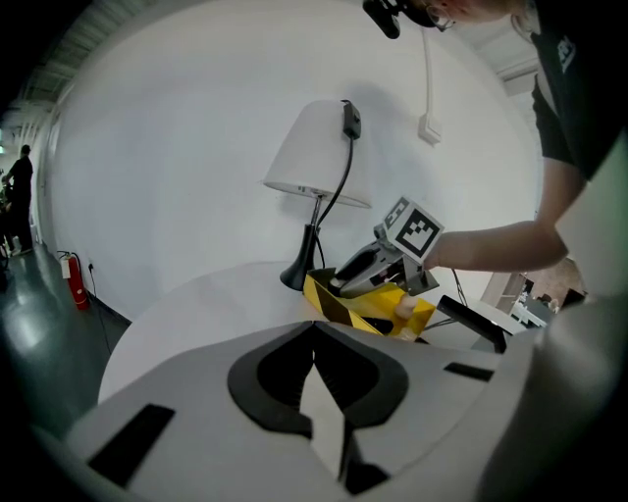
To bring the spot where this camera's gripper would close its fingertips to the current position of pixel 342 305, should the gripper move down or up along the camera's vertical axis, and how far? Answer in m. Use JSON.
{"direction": "down", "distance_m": 0.029}

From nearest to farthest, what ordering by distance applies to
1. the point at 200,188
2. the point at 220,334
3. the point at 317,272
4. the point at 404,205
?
1. the point at 220,334
2. the point at 404,205
3. the point at 317,272
4. the point at 200,188

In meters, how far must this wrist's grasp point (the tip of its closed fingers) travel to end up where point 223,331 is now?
0.150

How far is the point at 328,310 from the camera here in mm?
237

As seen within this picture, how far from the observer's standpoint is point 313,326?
0.099 m

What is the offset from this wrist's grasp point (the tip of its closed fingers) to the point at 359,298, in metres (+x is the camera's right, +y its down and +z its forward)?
(0.100, 0.059, 0.215)

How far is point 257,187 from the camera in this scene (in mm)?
412

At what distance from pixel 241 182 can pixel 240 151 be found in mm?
98

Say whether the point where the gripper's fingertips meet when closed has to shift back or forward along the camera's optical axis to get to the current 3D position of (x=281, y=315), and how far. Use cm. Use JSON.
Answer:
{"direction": "forward", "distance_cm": 11.7}

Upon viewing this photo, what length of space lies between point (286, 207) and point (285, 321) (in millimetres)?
330

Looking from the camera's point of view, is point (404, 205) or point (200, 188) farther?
point (200, 188)

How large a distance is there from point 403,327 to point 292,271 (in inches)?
10.10

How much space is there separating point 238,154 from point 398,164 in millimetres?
519

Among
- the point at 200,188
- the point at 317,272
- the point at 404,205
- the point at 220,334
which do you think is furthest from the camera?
the point at 200,188

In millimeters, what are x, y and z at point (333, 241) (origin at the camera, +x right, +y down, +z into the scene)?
(68, -29, 487)

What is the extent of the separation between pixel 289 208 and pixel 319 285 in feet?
0.913

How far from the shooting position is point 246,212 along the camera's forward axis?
43.0 centimetres

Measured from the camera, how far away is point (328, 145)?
0.604ft

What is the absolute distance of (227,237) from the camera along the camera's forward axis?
446 millimetres

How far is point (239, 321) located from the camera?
7.60 inches

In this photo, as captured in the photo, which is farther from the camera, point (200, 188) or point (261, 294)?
point (200, 188)

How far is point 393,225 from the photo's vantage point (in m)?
0.196

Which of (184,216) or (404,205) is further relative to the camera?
(184,216)

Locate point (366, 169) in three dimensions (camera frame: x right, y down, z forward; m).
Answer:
(0.087, -0.132, 0.216)

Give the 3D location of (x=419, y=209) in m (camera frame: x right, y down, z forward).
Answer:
(0.143, -0.055, 0.171)

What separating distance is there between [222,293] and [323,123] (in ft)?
1.081

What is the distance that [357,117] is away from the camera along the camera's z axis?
0.165 meters
